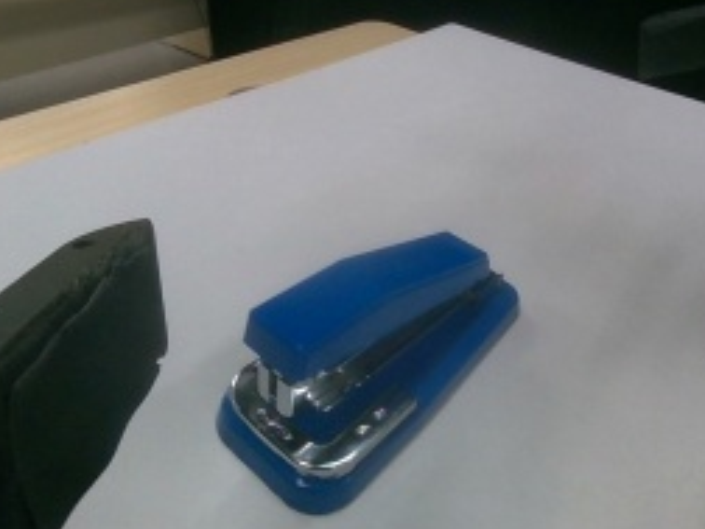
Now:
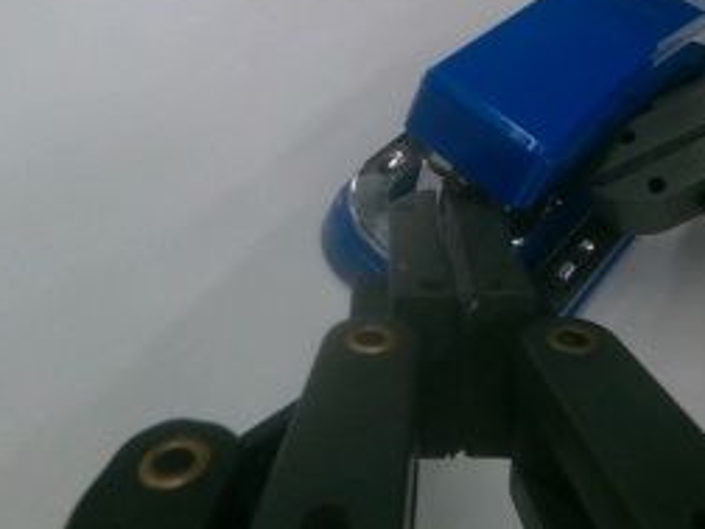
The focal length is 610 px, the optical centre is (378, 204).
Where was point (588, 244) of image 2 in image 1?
[381, 411]
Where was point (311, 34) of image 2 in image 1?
[231, 284]
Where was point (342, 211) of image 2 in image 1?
[228, 400]
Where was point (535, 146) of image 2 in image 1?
[300, 348]
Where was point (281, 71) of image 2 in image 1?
[206, 310]
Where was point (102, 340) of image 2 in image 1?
hidden
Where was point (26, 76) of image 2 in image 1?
hidden
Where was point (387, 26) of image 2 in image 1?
[284, 276]
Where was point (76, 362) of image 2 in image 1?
hidden
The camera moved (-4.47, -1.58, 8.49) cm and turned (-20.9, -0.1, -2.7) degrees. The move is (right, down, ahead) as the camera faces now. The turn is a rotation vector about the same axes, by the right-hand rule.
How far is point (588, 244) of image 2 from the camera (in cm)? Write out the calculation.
In image 1: (381, 411)
Lens distortion: small
With the camera's turn undone = (381, 411) rotated by (20.9, 0.1, 2.7) degrees = (378, 181)
Parallax in x = 378 − 588 = -210 px
Pixels from centre = 378 − 378 = 0 px
Depth = (focal length × move right − pixels from centre × move ahead) ÷ parallax = (610 × (-4.47) − 0 × 8.49) ÷ (-210) = (-2726.7 − 0) ÷ (-210) = -2726.7 ÷ (-210) = 13.0 cm
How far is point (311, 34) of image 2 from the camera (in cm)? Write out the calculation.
In image 1: (231, 284)
Lens distortion: small
With the camera's turn undone = (231, 284) rotated by (20.9, 0.1, 2.7) degrees = (231, 51)
Parallax in x = 231 − 311 = -80 px
Pixels from centre = 231 − 378 = -147 px
Depth = (focal length × move right − pixels from centre × move ahead) ÷ parallax = (610 × (-4.47) − (-147) × 8.49) ÷ (-80) = (-2726.7 − (-1248.03)) ÷ (-80) = -1478.67 ÷ (-80) = 18.5 cm
